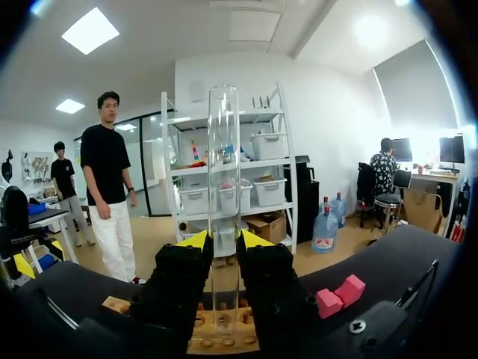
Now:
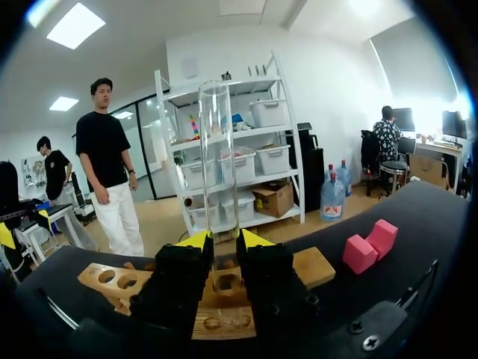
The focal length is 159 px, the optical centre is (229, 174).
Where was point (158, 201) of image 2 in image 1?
[153, 218]
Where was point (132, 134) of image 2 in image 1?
[133, 149]
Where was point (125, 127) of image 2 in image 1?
[127, 141]
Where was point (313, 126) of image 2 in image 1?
[311, 159]
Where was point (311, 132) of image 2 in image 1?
[308, 165]
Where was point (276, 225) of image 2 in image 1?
hidden
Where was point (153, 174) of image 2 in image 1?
[150, 190]
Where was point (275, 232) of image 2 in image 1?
hidden
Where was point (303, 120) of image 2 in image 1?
[302, 153]
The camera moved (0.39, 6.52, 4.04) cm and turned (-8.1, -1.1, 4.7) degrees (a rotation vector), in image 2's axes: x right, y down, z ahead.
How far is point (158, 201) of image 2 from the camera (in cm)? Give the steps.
Match in image 1: (153, 218)
Lens distortion: too large to triangulate
Depth by eye ≈ 308.0 cm
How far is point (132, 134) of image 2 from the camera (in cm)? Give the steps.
Match in image 1: (133, 149)
Lens distortion: too large to triangulate
Depth by eye ≈ 302.3 cm
